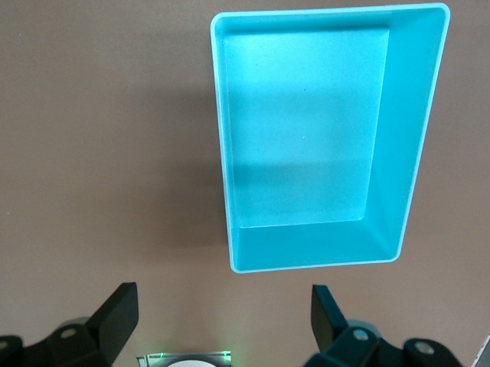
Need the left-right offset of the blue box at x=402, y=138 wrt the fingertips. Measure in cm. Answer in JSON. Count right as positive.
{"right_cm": 21.6}

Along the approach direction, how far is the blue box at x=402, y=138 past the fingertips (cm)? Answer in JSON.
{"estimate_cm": 23.0}

